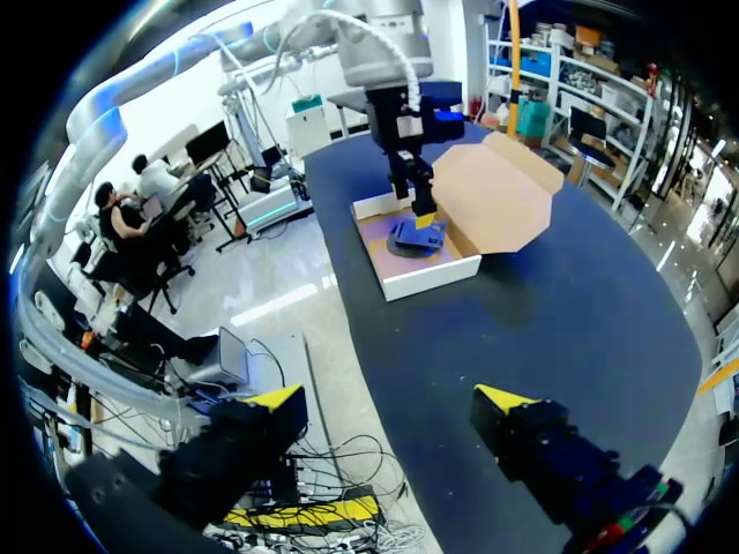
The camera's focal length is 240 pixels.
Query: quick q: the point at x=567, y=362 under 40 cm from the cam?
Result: yep
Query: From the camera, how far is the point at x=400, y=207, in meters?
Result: 0.441 m
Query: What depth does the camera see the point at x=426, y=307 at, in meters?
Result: 0.327 m
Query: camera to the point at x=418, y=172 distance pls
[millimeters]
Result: 244 mm
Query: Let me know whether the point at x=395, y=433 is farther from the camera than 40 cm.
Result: nope
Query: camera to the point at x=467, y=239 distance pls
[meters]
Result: 0.338 m
